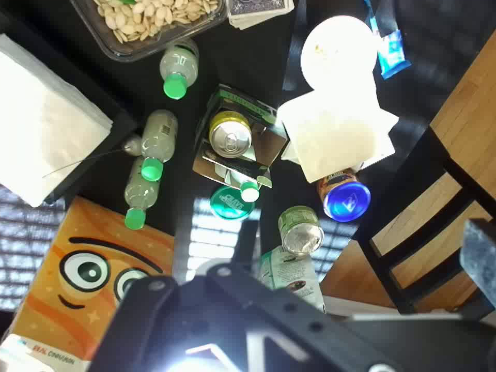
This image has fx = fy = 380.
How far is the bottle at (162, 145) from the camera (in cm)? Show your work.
Actual size ~ 4.8 cm
Opposite edges: (141, 142), (174, 147)
Apparent size = sqrt((174 - 141)**2 + (147 - 142)**2) = 33 px
Depth = focal length * actual size / apparent size = 380 * 4.8 / 33 = 55.3 cm
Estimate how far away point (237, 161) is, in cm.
53.7
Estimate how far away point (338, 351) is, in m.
0.07
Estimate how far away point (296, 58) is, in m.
0.61
